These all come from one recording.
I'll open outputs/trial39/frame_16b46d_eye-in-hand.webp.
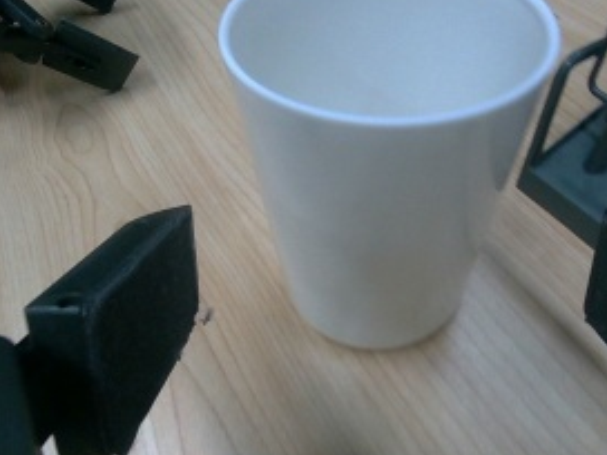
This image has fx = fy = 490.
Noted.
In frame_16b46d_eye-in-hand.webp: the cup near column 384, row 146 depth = 8.7 cm
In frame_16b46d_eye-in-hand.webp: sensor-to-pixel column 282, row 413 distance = 15.4 cm
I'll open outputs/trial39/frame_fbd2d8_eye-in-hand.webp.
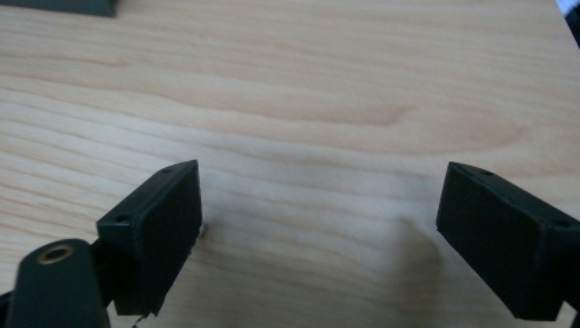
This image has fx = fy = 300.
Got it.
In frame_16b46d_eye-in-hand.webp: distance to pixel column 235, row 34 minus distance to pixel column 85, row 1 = -20.6 cm
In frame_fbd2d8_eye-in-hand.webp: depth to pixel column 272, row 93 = 13.5 cm
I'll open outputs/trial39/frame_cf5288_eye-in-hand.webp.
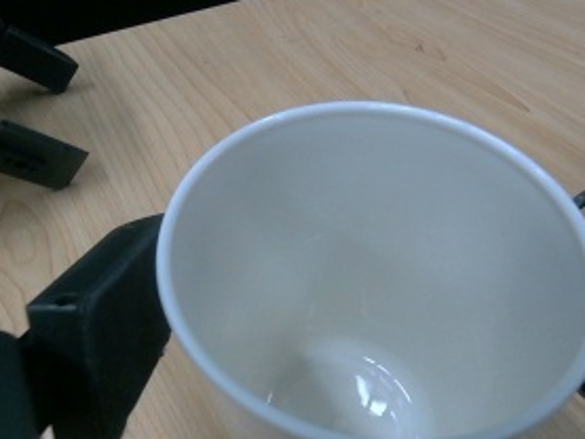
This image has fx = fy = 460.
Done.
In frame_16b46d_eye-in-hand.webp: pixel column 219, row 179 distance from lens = 22.0 cm
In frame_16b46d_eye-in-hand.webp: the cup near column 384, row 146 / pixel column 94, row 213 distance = 16.4 cm
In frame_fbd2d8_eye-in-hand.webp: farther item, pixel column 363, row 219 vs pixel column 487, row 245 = pixel column 363, row 219
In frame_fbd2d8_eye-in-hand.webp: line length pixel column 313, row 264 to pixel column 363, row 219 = 2.4 cm
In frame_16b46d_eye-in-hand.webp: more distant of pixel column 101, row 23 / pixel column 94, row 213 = pixel column 101, row 23
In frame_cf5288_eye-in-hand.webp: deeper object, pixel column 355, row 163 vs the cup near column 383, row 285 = the cup near column 383, row 285
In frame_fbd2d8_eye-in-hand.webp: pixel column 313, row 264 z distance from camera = 9.9 cm
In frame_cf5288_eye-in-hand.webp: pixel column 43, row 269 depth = 20.0 cm
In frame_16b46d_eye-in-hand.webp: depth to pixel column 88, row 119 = 25.5 cm
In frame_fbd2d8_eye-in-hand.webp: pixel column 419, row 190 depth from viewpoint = 11.3 cm
